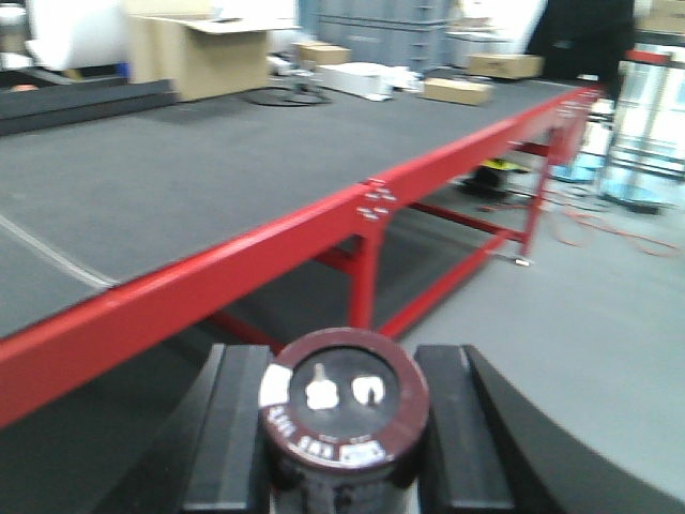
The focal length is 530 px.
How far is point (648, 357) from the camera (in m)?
2.633
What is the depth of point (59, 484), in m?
1.814
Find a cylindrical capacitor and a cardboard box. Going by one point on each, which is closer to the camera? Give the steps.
Cylindrical capacitor: at (344, 395), depth ~ 9.5 cm
Cardboard box: at (460, 91), depth ~ 176.3 cm
Compare the depths: 9.5 < 176.3
Closer to the camera: cylindrical capacitor
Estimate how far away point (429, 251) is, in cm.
354.0
